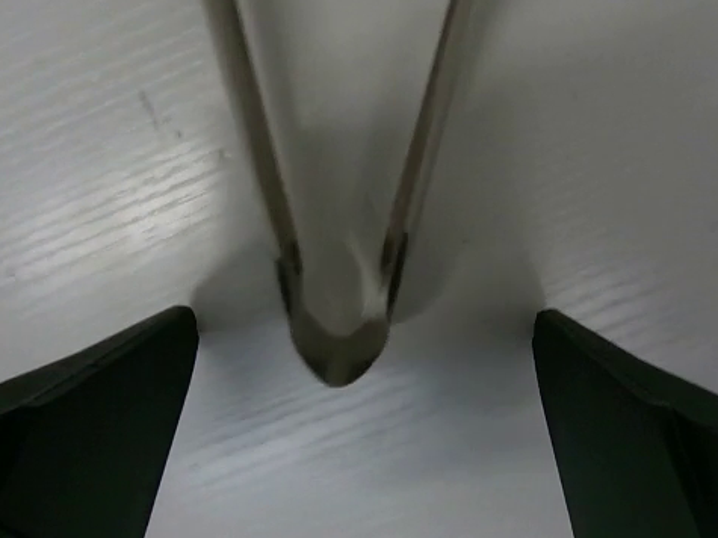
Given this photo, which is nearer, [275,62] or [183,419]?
[275,62]

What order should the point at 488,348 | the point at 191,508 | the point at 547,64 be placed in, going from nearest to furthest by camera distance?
the point at 547,64 < the point at 488,348 < the point at 191,508

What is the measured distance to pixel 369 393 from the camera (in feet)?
0.515

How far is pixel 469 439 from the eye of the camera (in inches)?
6.26

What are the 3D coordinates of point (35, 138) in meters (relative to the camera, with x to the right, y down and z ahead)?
(-0.077, -0.031, 0.143)

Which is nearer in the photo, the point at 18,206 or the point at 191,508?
the point at 18,206

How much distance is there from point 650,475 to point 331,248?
0.086 meters

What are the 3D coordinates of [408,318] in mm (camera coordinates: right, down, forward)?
(13, 12, 150)

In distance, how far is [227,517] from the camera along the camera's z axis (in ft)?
0.565

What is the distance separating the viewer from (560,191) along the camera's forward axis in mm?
137

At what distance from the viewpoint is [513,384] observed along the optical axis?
0.153 m

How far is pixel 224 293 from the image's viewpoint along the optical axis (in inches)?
5.97

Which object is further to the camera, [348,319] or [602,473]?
[348,319]

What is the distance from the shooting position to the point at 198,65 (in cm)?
13.5

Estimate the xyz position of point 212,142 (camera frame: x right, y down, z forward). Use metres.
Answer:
(-0.034, -0.030, 0.140)

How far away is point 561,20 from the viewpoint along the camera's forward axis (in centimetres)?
12.6

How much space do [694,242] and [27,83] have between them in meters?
0.162

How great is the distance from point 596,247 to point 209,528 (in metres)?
0.132

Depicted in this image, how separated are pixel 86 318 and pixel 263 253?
5.1 cm

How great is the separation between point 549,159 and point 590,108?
0.014m

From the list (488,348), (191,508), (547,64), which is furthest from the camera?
(191,508)

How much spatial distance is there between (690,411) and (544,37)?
8.5cm

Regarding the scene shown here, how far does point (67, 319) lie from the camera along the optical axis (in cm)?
15.7
